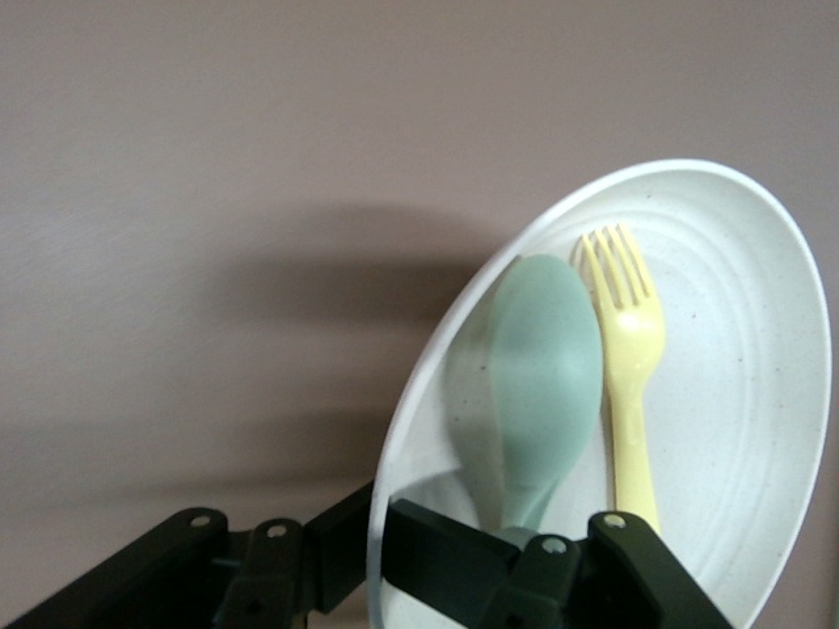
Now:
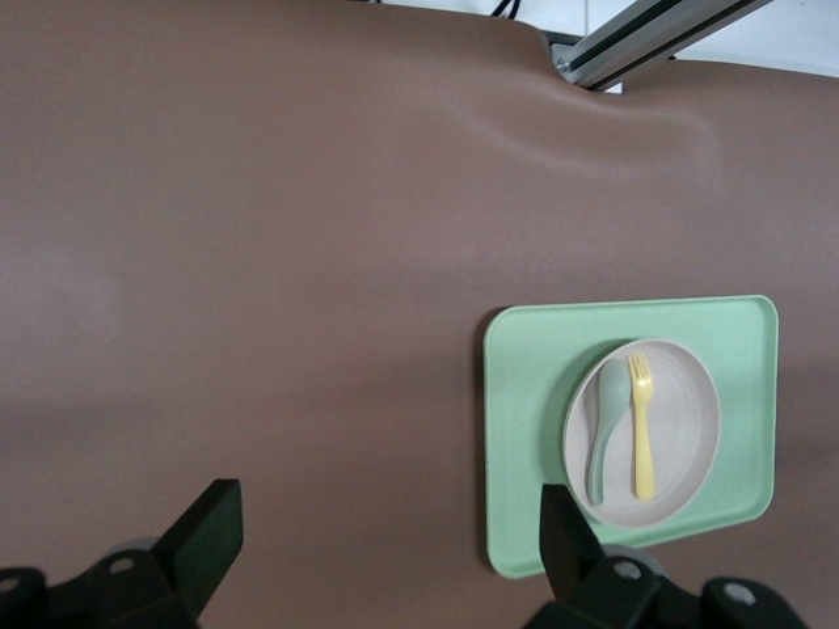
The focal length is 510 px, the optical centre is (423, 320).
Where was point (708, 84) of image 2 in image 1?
out of view
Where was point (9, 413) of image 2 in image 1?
[281, 387]
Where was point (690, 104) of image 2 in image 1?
out of view
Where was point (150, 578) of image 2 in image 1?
on the gripper
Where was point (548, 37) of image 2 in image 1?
out of view
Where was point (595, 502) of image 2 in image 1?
out of view
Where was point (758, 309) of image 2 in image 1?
out of view
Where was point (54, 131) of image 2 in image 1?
out of view
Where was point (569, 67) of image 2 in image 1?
out of view
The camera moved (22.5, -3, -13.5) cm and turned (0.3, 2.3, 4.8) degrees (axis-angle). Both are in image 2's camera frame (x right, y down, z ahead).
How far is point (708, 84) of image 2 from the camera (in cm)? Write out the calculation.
Match in image 1: out of view, so can't triangulate
Estimated depth ≈ 55.0 cm
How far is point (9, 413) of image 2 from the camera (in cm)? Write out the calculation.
Match in image 1: (281, 387)
Lens distortion: small
Without the rotation = (281, 387) rotated by (-0.3, -2.3, -4.8) degrees = (265, 403)
Shift in x = 265 − 9 = 256 px
Pixels from centre = 265 − 423 = -158 px
Depth = (focal length × move right − pixels from centre × move ahead) / shift = (510 × 22.5 − (-158) × (-13.5)) / 256 = (11475 − 2133) / 256 = 9342 / 256 = 36.5 cm
